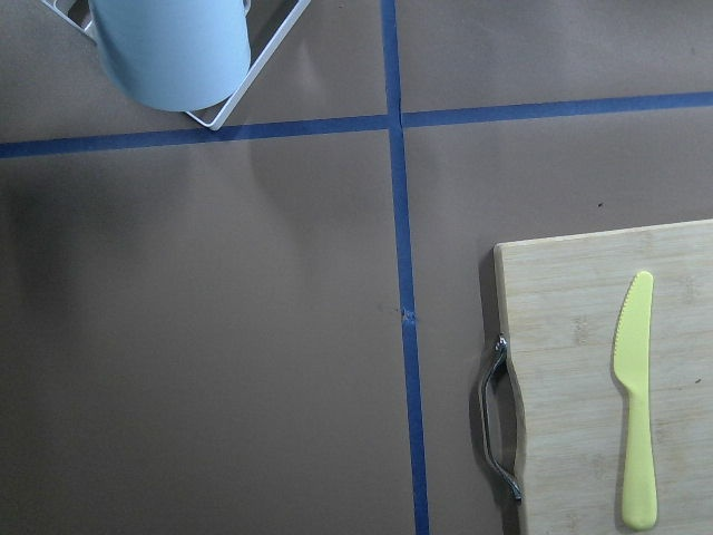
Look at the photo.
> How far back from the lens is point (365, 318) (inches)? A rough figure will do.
14in
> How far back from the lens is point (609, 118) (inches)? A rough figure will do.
14in
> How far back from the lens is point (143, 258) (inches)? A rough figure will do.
14in
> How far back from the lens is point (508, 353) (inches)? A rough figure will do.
14in
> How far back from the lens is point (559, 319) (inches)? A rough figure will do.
14in
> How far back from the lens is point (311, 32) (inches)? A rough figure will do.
14in
